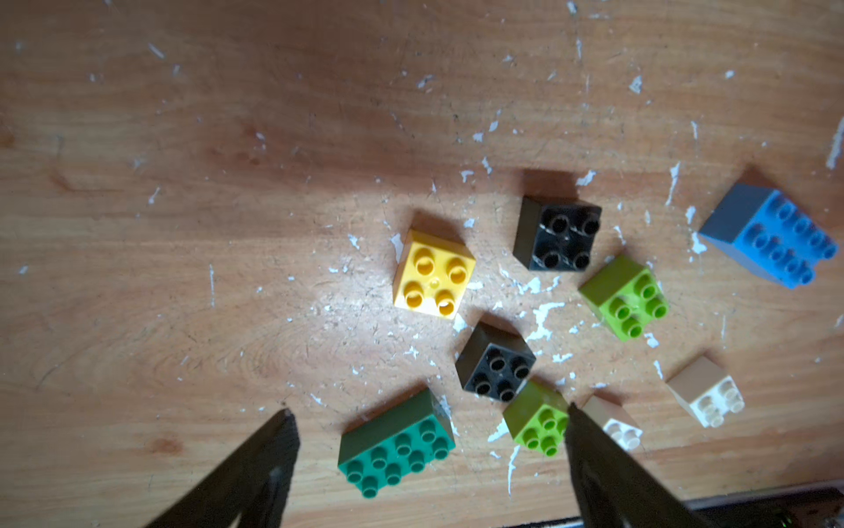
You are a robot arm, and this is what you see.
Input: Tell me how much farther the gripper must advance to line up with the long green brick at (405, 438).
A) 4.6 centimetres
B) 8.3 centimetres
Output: A)
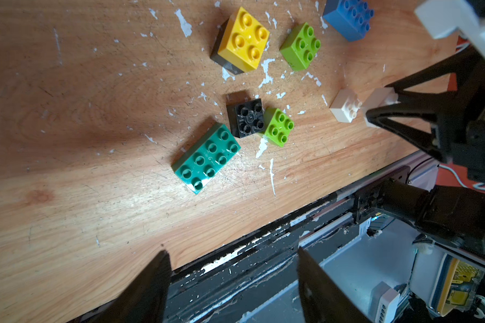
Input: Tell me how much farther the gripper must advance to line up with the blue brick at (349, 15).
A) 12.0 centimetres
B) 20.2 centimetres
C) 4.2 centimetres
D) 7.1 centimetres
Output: B)
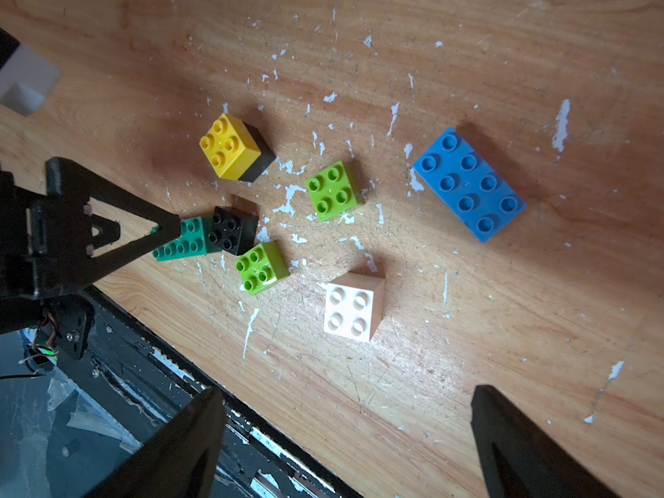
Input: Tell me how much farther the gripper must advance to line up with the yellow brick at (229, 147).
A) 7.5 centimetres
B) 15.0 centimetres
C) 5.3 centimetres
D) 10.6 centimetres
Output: B)
